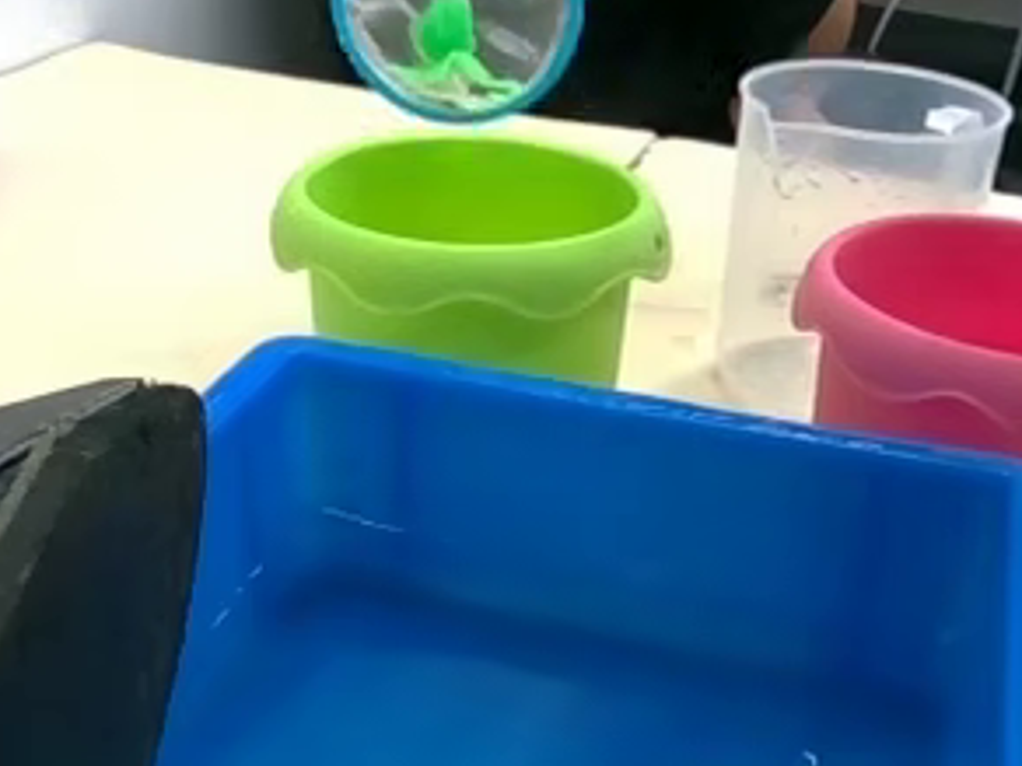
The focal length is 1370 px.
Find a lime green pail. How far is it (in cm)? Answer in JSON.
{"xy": [495, 281], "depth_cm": 36.1}
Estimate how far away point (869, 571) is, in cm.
30.5
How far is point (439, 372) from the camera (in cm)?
32.5
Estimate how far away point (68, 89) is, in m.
0.778
